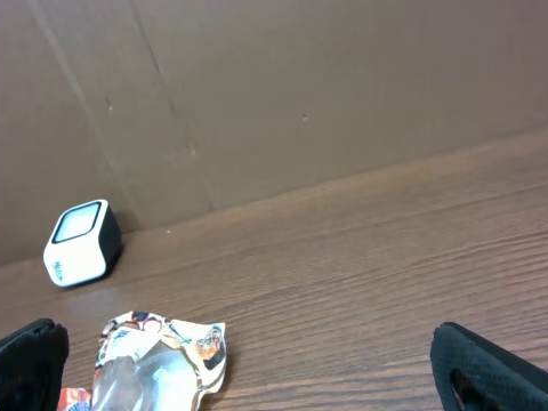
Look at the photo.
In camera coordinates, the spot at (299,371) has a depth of 0.312 metres.
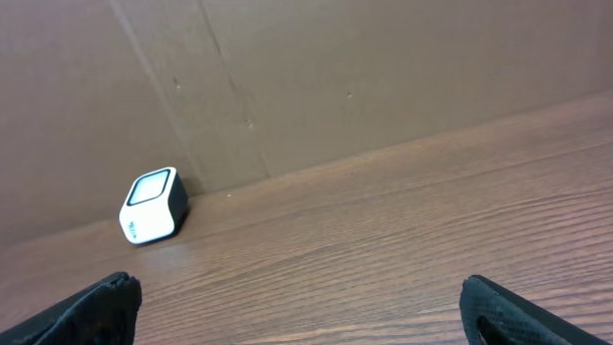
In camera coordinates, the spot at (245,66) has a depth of 0.576 metres.
